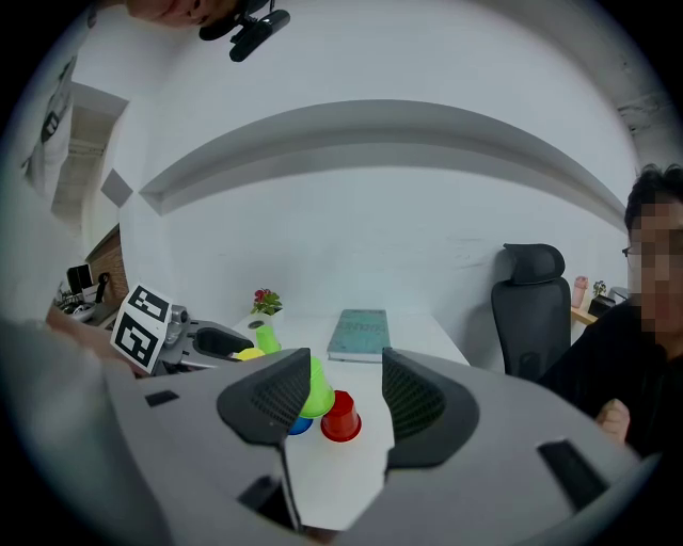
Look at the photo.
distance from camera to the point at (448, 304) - 595 mm
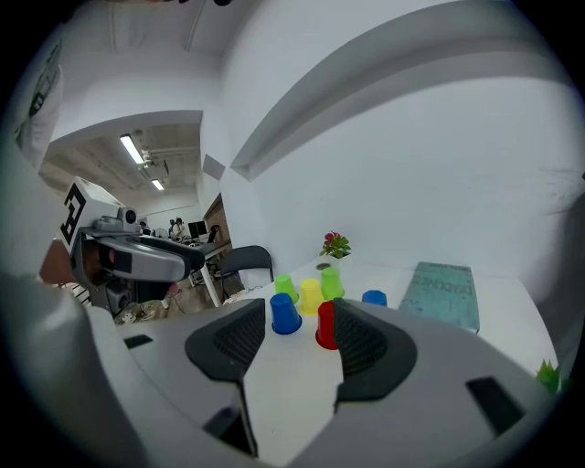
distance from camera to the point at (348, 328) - 74 mm
